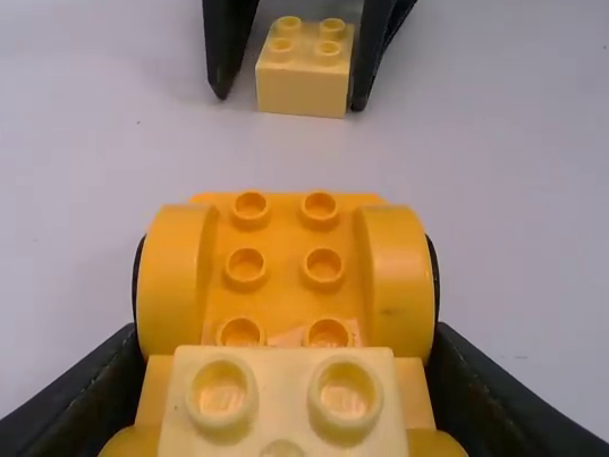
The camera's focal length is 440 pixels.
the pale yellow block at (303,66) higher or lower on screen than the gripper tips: higher
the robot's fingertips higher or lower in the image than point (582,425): higher
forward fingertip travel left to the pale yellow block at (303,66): 3.2 in
